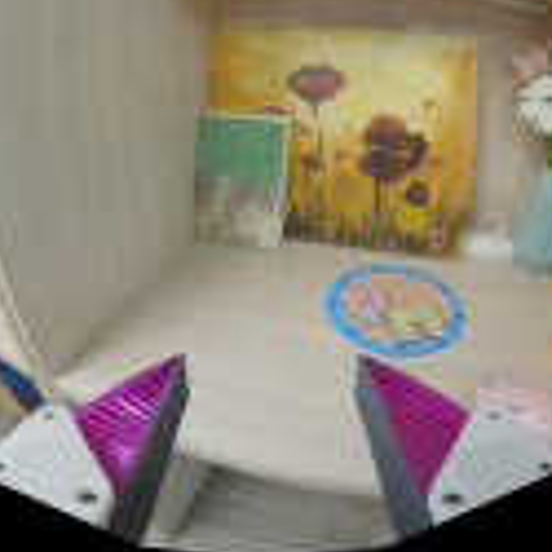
**Question:** Point to the round colourful mat, then give the depth in centimetres.
**Answer:** <399, 311>, 55.5 centimetres

